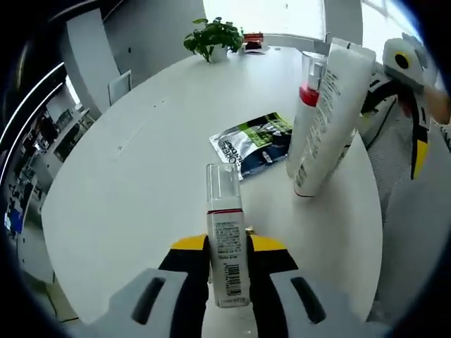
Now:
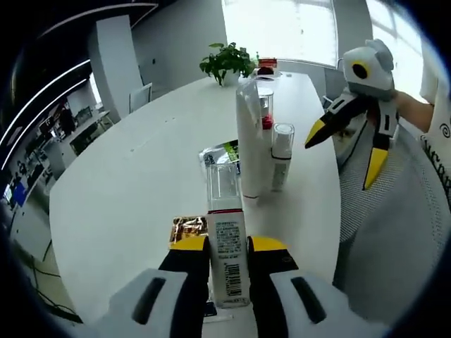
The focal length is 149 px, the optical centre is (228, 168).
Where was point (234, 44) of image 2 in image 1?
[219, 18]
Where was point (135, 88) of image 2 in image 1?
[113, 79]
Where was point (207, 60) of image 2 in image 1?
[191, 37]
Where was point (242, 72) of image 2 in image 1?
[230, 48]
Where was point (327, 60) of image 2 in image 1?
[314, 34]
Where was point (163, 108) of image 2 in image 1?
[147, 93]
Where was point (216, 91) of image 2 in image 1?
[204, 69]
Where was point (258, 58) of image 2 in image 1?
[243, 33]
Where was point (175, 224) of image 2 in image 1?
hidden
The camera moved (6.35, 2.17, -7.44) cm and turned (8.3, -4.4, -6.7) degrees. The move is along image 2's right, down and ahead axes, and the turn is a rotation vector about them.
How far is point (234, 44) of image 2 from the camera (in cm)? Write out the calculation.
Same point in image 1: (219, 18)
Lens distortion: too large to triangulate
Estimated depth ≈ 82.2 cm
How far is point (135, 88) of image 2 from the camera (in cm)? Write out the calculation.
Same point in image 1: (113, 79)
Lens distortion: too large to triangulate
Estimated depth ≈ 209.1 cm
